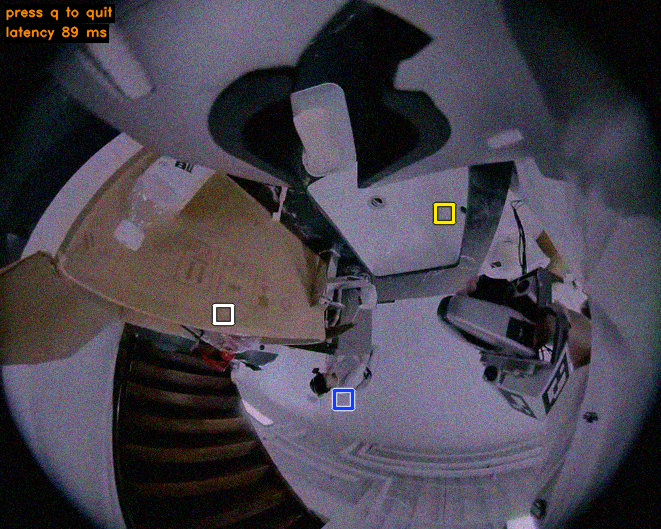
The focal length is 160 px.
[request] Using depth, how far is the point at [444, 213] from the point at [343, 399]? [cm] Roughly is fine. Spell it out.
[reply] two hundred sixty-seven centimetres
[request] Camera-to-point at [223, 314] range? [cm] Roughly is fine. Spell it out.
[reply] nineteen centimetres
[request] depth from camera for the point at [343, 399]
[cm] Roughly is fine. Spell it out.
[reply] one hundred ninety-one centimetres
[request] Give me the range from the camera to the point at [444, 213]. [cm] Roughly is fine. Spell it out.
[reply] thirty-two centimetres
